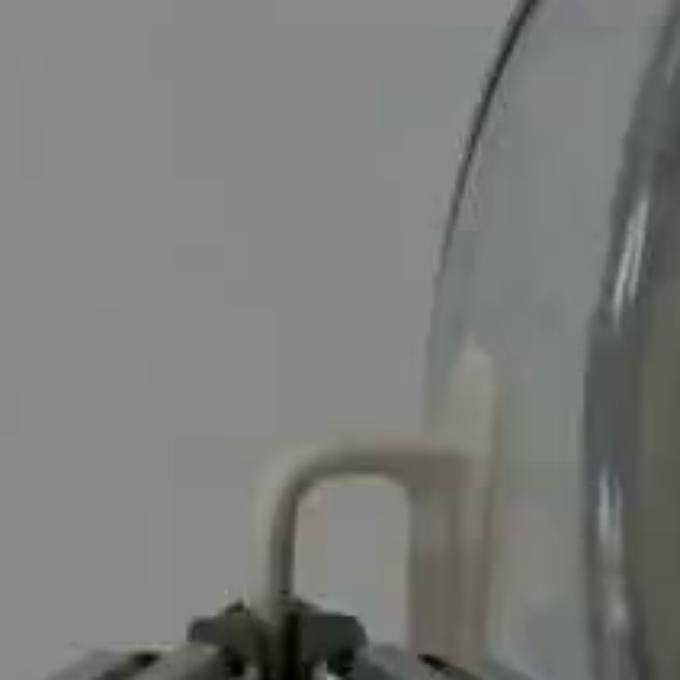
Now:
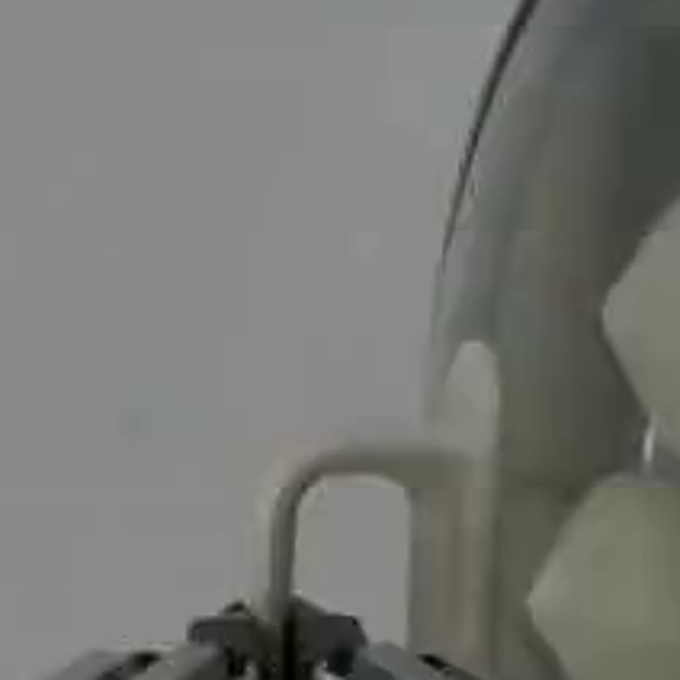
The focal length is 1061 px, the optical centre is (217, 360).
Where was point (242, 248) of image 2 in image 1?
[386, 149]
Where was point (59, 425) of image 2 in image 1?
[195, 320]
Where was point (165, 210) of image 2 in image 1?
[310, 107]
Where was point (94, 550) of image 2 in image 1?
[224, 448]
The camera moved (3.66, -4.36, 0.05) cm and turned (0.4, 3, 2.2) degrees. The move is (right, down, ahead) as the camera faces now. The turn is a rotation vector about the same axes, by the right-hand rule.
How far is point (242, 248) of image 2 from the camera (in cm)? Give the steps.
In image 1: (386, 149)
Lens distortion: small
Without the rotation = (386, 149) rotated by (-0.4, -3, -2.2) degrees = (321, 153)
Shift in y = 153 - 248 = -95 px
Pixels from centre = 153 - 360 = -207 px
Depth = (focal length * move down - pixels from centre * move ahead) / shift = (1061 * (-4.36) - (-207) * 0.05) / (-95) = (-4625.96 - (-10.35)) / (-95) = -4615.61 / (-95) = 48.6 cm
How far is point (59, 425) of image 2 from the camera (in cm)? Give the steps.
In image 1: (195, 320)
Lens distortion: small
Without the rotation = (195, 320) rotated by (-0.4, -3, -2.2) degrees = (138, 329)
Shift in y = 329 - 425 = -96 px
Pixels from centre = 329 - 360 = -31 px
Depth = (focal length * move down - pixels from centre * move ahead) / shift = (1061 * (-4.36) - (-31) * 0.05) / (-96) = (-4625.96 - (-1.55)) / (-96) = -4624.41 / (-96) = 48.2 cm
